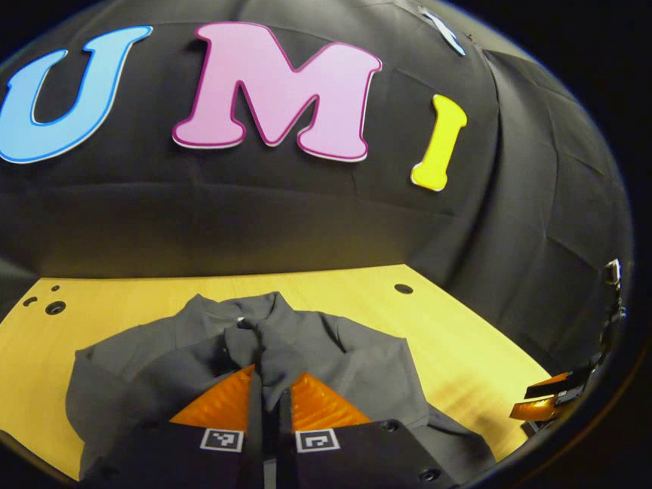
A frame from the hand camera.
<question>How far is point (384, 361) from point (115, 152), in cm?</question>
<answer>~60.4 cm</answer>
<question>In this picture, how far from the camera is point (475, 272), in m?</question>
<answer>0.686 m or so.</answer>
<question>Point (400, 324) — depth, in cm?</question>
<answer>The depth is 49.3 cm.</answer>
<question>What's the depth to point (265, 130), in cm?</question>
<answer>I'd say 35.6 cm.</answer>
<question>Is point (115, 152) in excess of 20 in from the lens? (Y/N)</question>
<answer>N.</answer>
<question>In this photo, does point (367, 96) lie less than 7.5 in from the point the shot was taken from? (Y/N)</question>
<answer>N.</answer>
